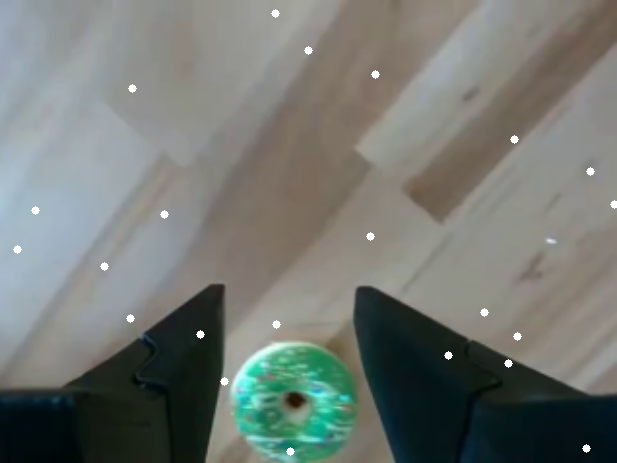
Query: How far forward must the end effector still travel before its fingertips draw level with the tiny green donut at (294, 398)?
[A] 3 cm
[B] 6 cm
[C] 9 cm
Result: [A]
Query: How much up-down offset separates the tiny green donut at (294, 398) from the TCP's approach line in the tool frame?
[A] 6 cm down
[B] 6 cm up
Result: [A]
